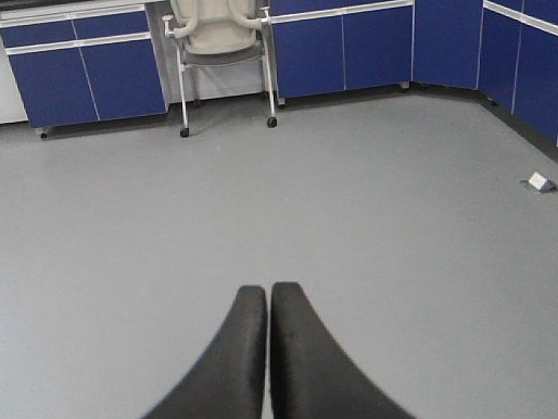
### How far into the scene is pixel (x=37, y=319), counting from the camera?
Its depth is about 1.685 m.

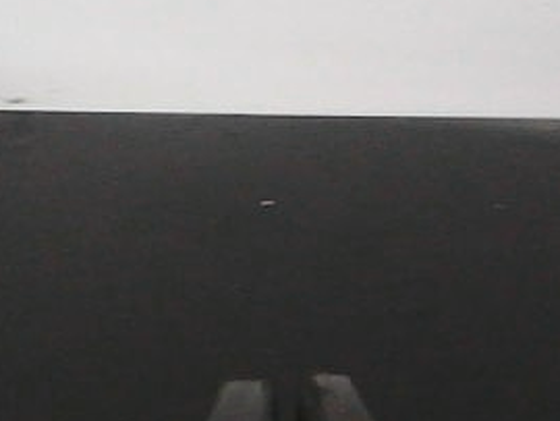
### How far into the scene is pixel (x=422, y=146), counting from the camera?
Its depth is about 0.766 m.

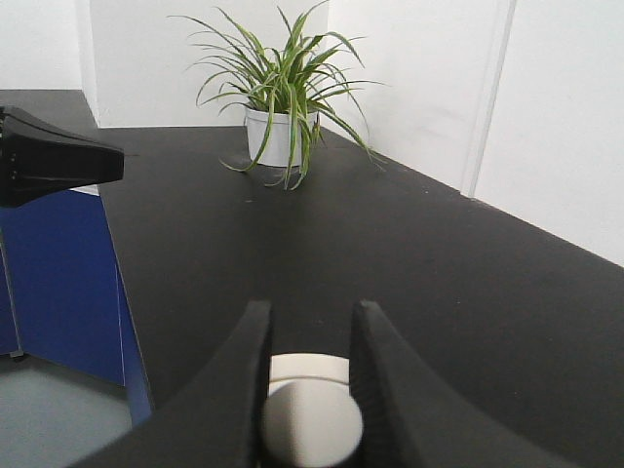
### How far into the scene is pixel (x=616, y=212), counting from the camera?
Its depth is about 0.790 m.

